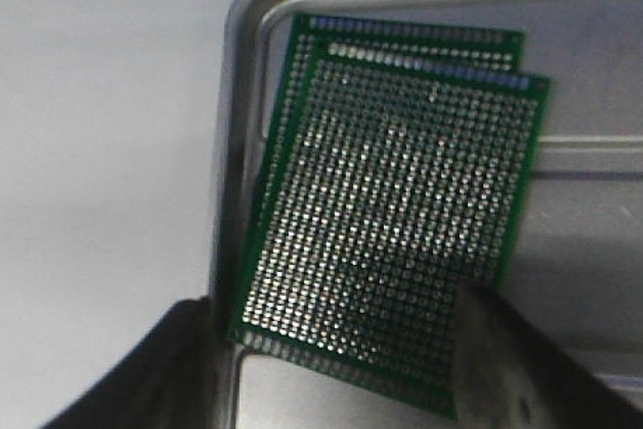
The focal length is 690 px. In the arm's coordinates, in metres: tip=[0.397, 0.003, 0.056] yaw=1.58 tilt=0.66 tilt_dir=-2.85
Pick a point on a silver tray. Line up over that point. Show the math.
Silver tray: at (642, 268)
Going straight down, the gripper lands at: (381, 344)
Error right in the image ≈ 0.058 m
Error up in the image ≈ 0.015 m
Image right, in the arm's axes = (cos(yaw), sin(yaw)) = (cos(1.58), sin(1.58)) = (-0.009, 1.000)
Image up, in the arm's axes = (-sin(yaw), cos(yaw)) = (-1.000, -0.009)
Move = error right × image right + error up × image up = 0.058 × (-0.009, 1.000) + 0.015 × (-1.000, -0.009) = (-0.016, 0.058) m
Goal = tip + move = (0.397, 0.003) + (-0.016, 0.058) = (0.381, 0.061) m
Length of the move = √((-0.016)² + 0.058²) = 0.060 m
Already lined up (within 0.02 m)? 0.060 ≥ 0.02, so no
